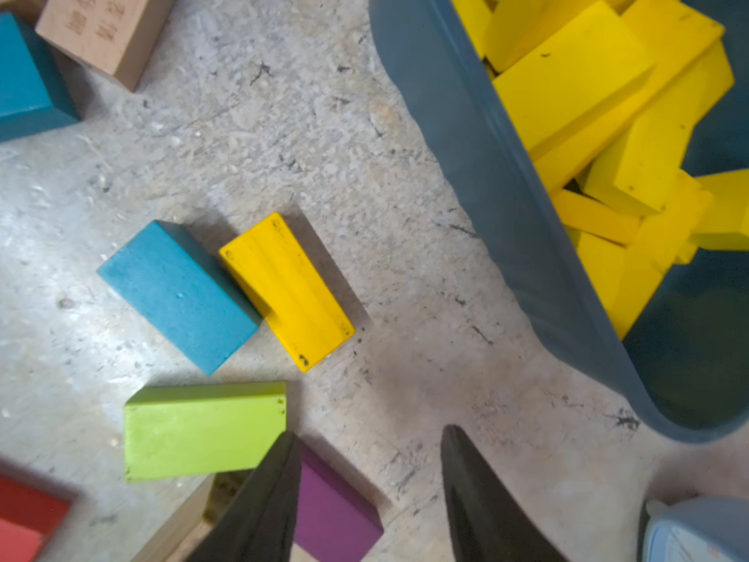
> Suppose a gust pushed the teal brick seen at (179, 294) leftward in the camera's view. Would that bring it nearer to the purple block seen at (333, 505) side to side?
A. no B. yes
A.
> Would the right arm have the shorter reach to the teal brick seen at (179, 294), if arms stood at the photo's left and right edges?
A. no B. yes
A.
